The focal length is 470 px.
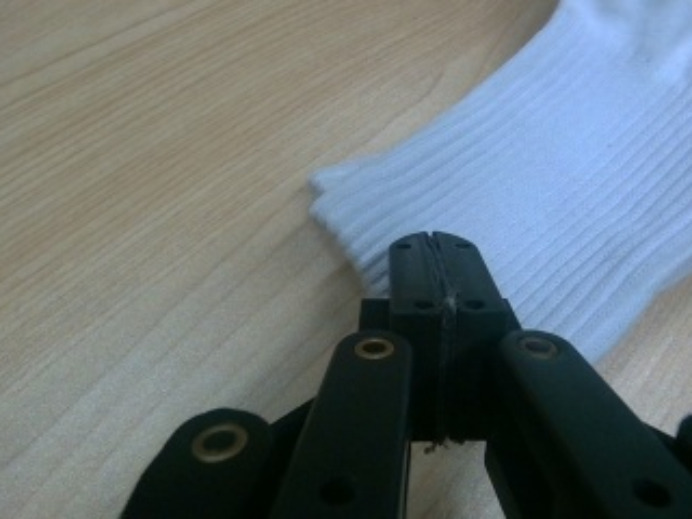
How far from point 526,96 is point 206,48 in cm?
10.4

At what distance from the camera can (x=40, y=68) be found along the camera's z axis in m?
0.155

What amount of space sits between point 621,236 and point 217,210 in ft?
0.341

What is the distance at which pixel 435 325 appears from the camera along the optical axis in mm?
76

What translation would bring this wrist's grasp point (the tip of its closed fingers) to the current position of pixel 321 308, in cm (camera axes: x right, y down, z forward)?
(-2.5, 0.5, 0.8)

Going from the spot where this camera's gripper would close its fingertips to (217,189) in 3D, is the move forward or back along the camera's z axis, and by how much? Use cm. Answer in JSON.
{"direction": "forward", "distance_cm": 2.3}

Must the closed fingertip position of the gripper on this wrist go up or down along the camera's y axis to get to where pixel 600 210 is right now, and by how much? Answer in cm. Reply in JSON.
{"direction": "up", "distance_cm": 2.0}

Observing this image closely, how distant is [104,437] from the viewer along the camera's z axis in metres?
0.110

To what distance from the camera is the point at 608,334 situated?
0.097 meters

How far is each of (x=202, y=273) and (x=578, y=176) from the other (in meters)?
0.102

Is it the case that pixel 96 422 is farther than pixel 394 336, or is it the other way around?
pixel 96 422

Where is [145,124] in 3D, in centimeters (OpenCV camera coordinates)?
(-5.9, -4.0, 14.5)

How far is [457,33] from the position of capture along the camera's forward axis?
15.9 cm

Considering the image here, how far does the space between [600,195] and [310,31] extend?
10.8cm

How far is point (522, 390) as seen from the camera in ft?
0.204

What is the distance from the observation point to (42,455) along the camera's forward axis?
0.109 metres

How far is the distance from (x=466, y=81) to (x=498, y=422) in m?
0.115

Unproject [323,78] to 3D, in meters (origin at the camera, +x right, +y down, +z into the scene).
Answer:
(-0.007, -0.058, 0.151)

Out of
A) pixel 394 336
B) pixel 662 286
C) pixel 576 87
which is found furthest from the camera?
pixel 576 87

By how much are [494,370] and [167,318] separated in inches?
3.28

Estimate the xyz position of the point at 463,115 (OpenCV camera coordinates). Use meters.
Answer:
(0.034, -0.041, 0.131)

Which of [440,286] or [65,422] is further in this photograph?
[65,422]

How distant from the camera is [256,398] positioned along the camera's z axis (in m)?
0.112

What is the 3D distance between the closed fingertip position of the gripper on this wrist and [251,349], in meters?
0.045

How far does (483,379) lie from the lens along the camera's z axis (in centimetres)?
7.7

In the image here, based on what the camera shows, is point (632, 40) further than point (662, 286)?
Yes

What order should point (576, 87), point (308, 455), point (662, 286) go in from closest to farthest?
point (308, 455) < point (662, 286) < point (576, 87)
